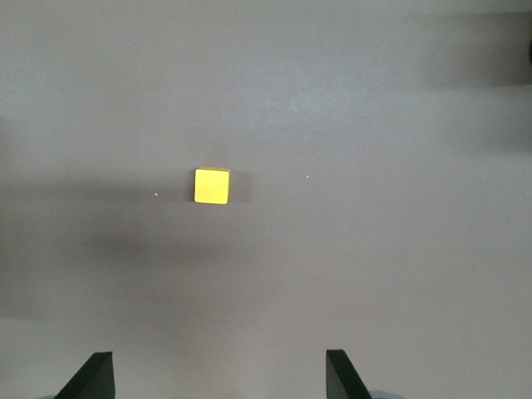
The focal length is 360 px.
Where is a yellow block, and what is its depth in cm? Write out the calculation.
Pixel: (211, 189)
Opposite edges: (211, 202), (212, 167)
Apparent size = √((212 − 211)² + (202 − 167)²) = 35 px
Real size ≈ 5.3 cm
Depth = focal length × real size ÷ apparent size = 360 × 5.3 ÷ 35 = 54.5 cm
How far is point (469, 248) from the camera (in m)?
0.602
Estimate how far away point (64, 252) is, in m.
0.618
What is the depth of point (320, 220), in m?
0.596
